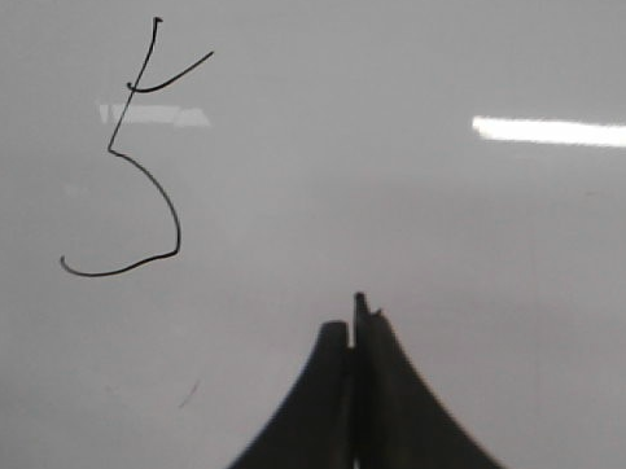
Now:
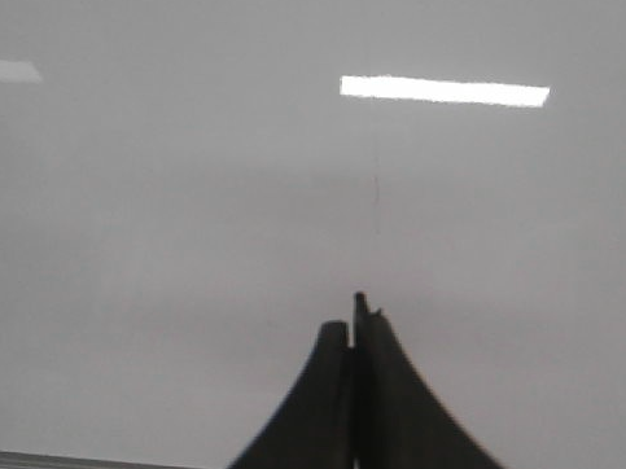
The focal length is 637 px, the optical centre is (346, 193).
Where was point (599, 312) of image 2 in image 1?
out of view
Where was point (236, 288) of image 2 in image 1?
hidden
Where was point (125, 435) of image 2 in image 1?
out of view
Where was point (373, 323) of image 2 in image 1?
on the gripper
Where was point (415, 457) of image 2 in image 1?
on the gripper
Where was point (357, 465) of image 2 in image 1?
on the gripper
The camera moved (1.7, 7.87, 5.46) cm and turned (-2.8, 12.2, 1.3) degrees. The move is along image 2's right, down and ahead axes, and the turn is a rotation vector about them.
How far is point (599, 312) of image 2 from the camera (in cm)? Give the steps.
In image 1: out of view, so can't triangulate
Estimated depth ≈ 30.8 cm
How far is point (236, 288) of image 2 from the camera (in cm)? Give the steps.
In image 1: hidden, so can't triangulate
Estimated depth ≈ 31.6 cm
